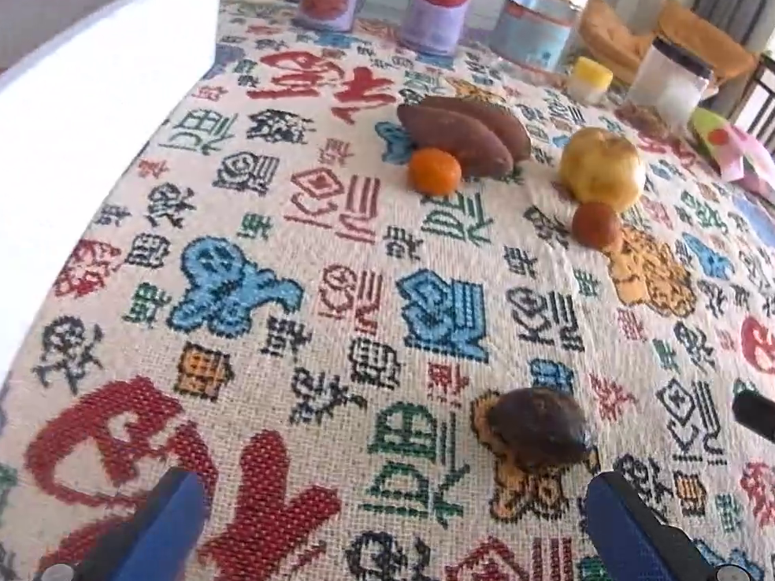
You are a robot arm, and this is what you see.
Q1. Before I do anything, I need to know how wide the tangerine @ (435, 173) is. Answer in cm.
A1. 3.2 cm

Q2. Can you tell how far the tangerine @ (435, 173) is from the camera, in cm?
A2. 27.2 cm

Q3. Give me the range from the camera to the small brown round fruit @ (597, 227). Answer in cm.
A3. 28.1 cm

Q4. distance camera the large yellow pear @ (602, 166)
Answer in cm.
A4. 29.4 cm

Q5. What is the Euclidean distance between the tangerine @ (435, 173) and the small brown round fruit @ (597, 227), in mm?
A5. 107 mm

